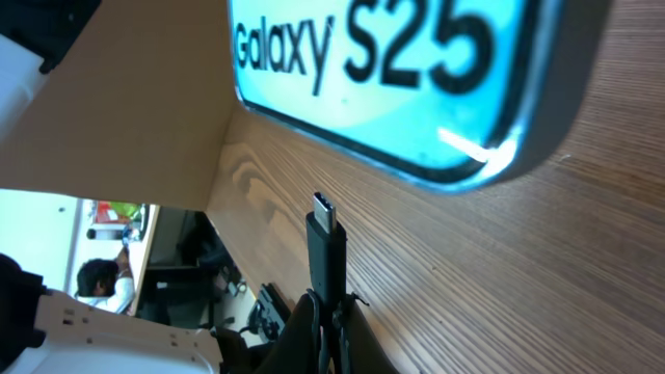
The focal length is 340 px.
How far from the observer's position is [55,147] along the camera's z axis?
25.76 inches

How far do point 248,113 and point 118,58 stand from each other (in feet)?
0.873

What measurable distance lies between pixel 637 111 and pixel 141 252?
7.499ft

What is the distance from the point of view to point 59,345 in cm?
26.1

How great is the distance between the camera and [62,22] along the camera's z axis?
6.25 inches

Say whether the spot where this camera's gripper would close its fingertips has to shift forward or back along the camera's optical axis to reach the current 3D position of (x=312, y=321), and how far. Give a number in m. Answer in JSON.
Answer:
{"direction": "back", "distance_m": 0.021}

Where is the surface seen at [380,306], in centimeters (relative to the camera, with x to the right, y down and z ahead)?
(6.1, 14.4, 39.9)

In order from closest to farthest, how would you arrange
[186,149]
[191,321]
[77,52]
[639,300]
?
[639,300]
[77,52]
[186,149]
[191,321]

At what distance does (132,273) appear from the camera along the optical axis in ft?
7.027

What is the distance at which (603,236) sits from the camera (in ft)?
0.804

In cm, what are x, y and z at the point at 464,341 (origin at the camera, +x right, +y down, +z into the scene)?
(12.8, 14.6, 31.5)

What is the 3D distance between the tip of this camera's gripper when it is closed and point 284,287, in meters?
0.494

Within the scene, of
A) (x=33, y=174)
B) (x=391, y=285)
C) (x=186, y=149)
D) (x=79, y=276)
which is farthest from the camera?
(x=79, y=276)

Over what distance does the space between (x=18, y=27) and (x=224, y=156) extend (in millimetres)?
694

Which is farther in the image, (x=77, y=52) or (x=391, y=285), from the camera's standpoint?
(x=77, y=52)

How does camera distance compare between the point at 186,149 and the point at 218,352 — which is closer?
the point at 218,352

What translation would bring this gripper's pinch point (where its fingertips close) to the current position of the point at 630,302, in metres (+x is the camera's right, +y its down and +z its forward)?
(0.208, 0.046, 0.135)

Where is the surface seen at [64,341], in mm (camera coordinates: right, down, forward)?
(-209, 123, 264)

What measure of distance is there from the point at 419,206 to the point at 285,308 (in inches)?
11.73

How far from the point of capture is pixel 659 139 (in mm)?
229

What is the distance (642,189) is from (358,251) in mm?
285

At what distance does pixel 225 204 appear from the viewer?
31.24 inches

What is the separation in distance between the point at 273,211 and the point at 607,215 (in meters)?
0.482

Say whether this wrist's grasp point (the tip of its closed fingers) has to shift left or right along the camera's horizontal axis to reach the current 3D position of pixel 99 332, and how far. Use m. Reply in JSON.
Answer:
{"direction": "left", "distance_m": 0.203}

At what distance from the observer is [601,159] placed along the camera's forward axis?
0.826 ft

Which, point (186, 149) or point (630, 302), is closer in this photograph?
point (630, 302)

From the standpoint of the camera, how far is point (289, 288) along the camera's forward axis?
0.552 m
